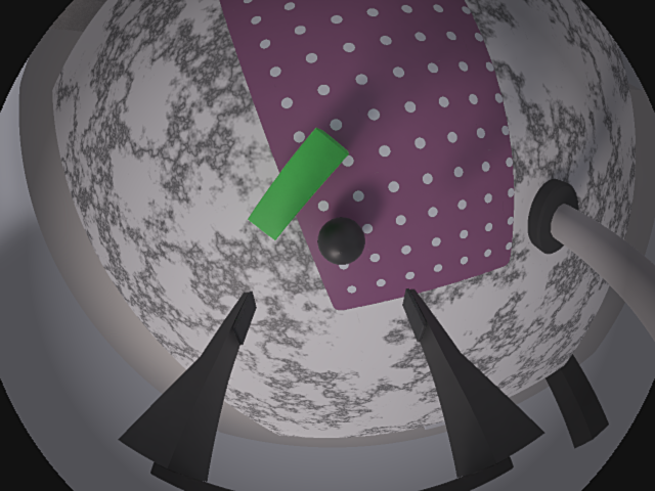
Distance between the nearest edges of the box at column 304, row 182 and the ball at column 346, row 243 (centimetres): 2.4 centimeters
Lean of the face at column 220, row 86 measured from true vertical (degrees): 90°
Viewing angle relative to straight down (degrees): 28°
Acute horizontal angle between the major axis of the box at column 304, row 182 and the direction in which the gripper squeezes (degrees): 49°
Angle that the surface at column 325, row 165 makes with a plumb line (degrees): 90°
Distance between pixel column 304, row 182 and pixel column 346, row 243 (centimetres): 5.5 centimeters
